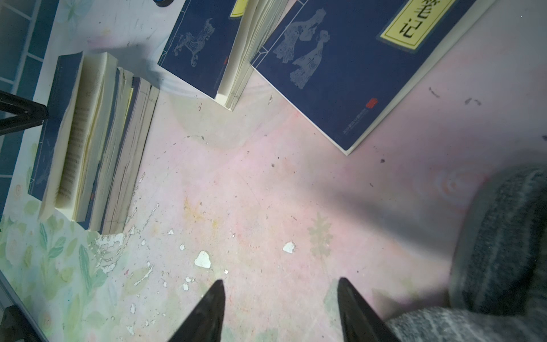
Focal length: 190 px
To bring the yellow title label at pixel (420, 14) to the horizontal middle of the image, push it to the left.
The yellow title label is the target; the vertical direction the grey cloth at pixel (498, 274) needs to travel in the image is up.
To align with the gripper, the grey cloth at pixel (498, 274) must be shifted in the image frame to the left.
